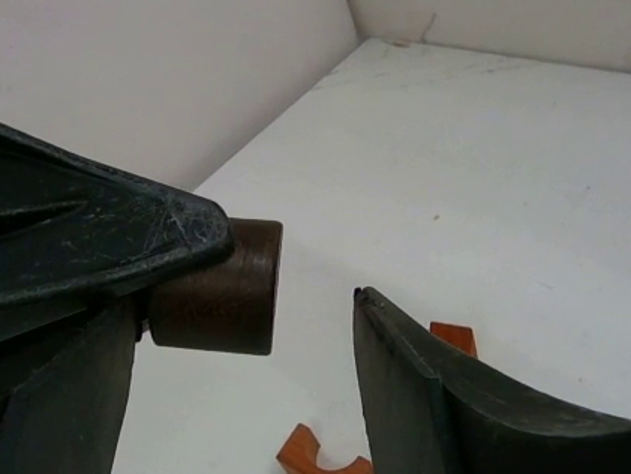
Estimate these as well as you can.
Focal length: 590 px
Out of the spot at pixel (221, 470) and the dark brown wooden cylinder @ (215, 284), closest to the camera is the dark brown wooden cylinder @ (215, 284).
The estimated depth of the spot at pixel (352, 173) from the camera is 24 in.
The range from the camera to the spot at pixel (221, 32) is 27 in.
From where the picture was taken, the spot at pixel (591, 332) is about 17 in away.
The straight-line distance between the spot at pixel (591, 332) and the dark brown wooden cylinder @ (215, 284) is 14 in.
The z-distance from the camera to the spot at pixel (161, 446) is 18 in.
